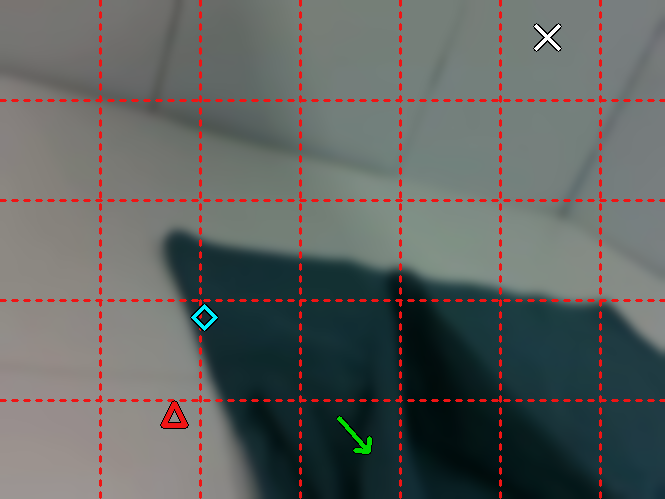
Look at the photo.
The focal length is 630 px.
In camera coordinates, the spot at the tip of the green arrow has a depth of 33.8 cm.
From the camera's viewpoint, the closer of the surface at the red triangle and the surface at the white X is the surface at the red triangle.
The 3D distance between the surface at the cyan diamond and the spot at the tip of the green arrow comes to 14.5 cm.
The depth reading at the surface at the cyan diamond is 41.8 cm.
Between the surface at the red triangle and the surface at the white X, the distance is 91.2 cm.
